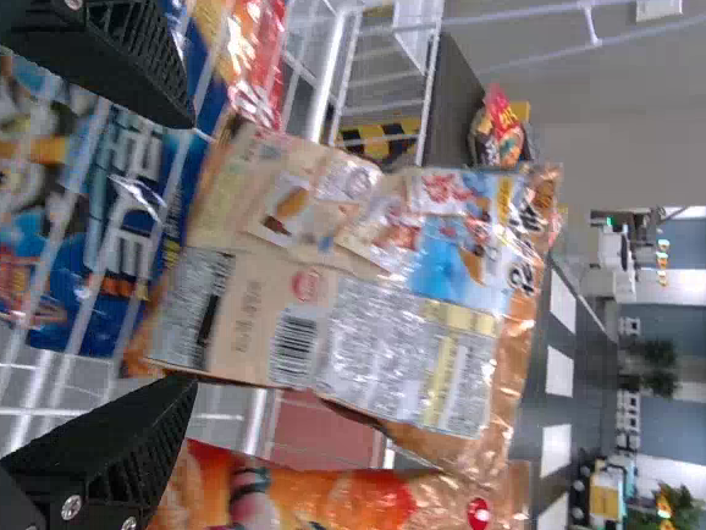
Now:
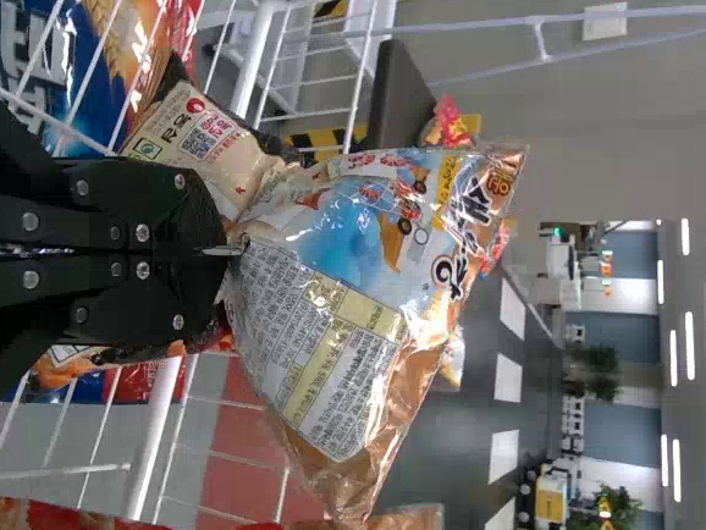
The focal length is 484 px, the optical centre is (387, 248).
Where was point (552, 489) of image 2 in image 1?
[608, 485]
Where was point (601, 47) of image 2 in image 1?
[654, 27]
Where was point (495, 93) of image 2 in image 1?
[544, 81]
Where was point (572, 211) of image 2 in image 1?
[623, 202]
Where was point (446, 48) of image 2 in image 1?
[493, 38]
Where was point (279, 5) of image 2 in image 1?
[351, 10]
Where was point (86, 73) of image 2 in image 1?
[198, 80]
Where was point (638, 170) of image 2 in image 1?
[696, 154]
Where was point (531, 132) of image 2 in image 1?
[582, 119]
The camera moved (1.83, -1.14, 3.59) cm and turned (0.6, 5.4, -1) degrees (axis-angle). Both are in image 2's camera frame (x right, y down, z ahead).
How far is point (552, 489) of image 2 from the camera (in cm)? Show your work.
In image 1: (608, 485)
Lens distortion: small
Without the rotation = (608, 485) rotated by (-0.6, -5.4, 1) degrees = (552, 486)
Disparity in y = 486 - 489 = -3 px, too small to triangulate
Estimated depth ≈ 646.1 cm
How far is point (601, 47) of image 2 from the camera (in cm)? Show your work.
In image 1: (654, 27)
Lens distortion: small
Without the rotation = (654, 27) rotated by (-0.6, -5.4, 1) degrees = (600, 47)
Disparity in x = 600 - 601 = -1 px, too small to triangulate
Estimated depth ≈ 138.6 cm
